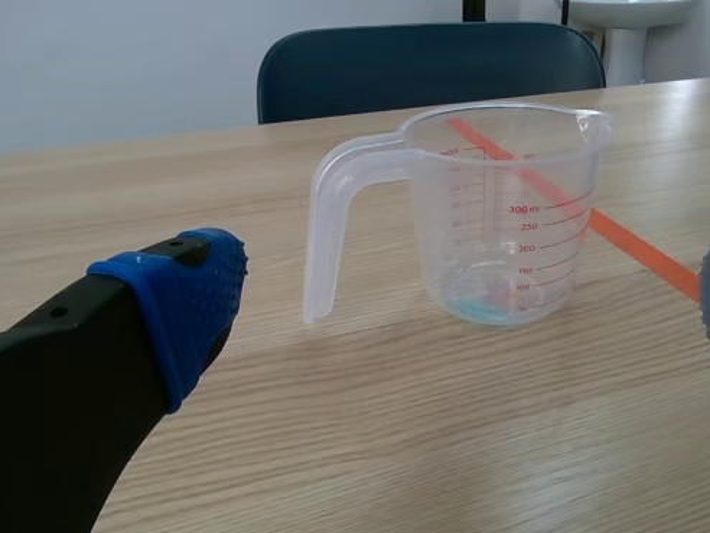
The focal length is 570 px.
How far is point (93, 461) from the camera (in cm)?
7.4
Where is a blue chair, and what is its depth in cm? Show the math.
Pixel: (429, 68)
Opposite edges: (258, 80), (592, 44)
Apparent size = √((592 − 258)² + (80 − 44)²) = 336 px
True size ≈ 43.3 cm
Depth = focal length × true size / apparent size = 570 × 43.3 / 336 = 73.5 cm
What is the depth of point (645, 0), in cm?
175.9
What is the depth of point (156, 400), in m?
0.091
